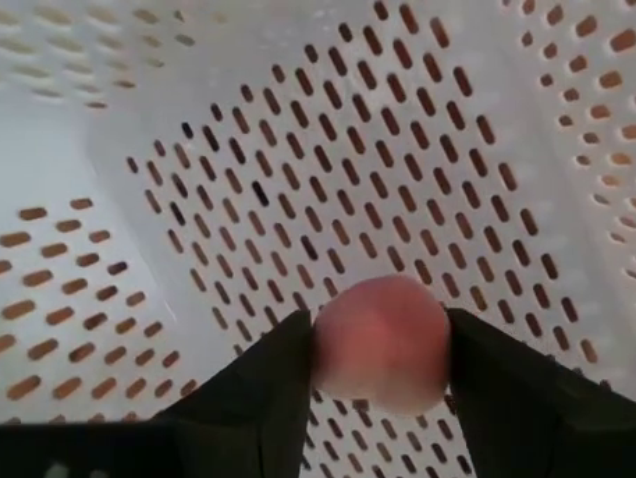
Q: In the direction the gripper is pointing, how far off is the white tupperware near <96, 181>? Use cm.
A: 4 centimetres
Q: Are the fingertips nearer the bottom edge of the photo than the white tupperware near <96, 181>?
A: yes
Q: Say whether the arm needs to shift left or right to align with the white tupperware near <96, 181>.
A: left
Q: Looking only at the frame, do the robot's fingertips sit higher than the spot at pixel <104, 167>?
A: no
